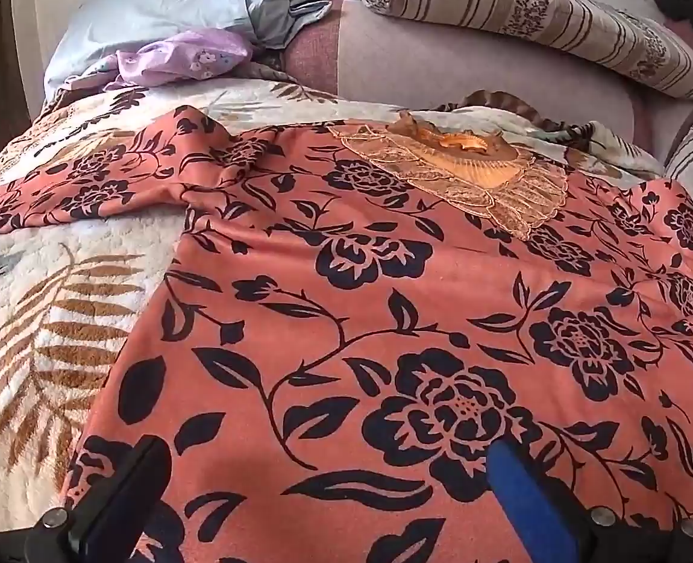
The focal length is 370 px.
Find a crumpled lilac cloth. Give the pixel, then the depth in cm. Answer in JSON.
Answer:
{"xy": [184, 58], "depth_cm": 46.3}

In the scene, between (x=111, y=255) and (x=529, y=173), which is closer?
(x=111, y=255)

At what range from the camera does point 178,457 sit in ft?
0.37

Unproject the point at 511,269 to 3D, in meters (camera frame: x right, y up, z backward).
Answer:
(0.097, 0.010, -0.204)

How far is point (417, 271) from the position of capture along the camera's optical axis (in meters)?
0.20

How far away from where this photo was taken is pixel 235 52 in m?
0.50

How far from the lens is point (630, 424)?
13.5 centimetres

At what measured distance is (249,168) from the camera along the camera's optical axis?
0.934 ft

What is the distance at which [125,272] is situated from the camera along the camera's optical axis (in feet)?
0.65

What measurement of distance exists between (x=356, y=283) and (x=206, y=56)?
0.51m

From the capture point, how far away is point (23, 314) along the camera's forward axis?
158 millimetres

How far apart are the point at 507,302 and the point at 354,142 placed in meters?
0.24

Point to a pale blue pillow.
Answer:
[160, 7]

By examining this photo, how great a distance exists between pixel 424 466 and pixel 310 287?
0.355 feet

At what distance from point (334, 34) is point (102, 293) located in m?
0.58

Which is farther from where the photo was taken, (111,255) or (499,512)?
(111,255)

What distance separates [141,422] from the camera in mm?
118

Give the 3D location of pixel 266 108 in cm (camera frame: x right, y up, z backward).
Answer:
(-10.8, 24.9, -47.7)

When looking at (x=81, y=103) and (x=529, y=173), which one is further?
(x=81, y=103)
